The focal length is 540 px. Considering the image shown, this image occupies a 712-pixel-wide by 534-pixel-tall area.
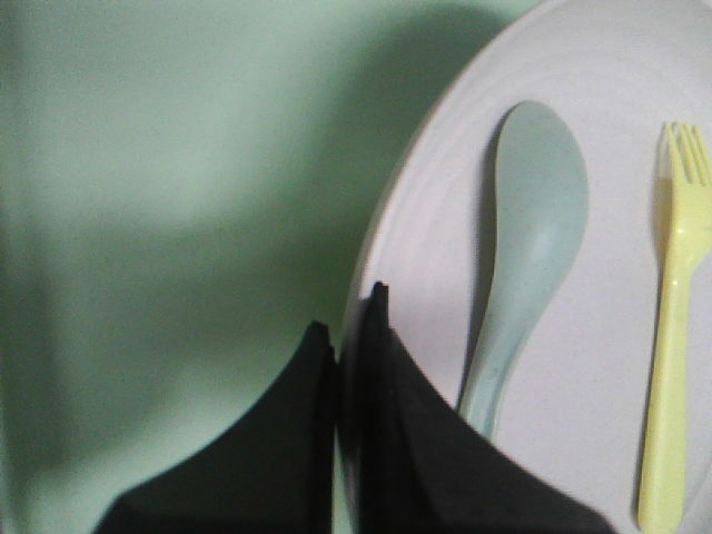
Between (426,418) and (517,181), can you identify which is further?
(517,181)

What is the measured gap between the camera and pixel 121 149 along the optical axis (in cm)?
15.3

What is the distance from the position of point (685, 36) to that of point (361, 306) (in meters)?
0.151

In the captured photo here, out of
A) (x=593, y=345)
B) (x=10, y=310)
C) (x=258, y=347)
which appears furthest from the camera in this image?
(x=593, y=345)

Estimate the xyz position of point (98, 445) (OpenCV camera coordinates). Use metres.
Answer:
(-0.069, 0.054, 0.147)

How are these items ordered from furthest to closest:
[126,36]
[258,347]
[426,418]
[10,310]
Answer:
[258,347] > [126,36] > [10,310] > [426,418]

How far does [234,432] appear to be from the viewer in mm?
77

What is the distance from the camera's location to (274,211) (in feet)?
0.589

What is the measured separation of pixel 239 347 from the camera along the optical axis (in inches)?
6.77

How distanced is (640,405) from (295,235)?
5.86 inches

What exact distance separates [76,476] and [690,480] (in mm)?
228

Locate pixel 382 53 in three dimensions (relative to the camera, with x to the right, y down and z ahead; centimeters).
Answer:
(0.9, -7.1, 20.5)

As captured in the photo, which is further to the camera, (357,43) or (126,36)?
(357,43)

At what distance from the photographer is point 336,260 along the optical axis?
192 millimetres

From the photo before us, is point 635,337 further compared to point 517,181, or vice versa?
point 635,337

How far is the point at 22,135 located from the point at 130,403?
0.076 metres

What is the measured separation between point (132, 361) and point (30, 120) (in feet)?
0.225

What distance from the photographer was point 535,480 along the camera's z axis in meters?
0.069

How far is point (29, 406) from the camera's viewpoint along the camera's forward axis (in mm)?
136

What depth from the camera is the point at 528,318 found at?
0.574 feet

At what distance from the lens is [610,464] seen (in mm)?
205

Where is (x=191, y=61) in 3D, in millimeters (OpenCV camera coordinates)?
(-50, -55, 166)
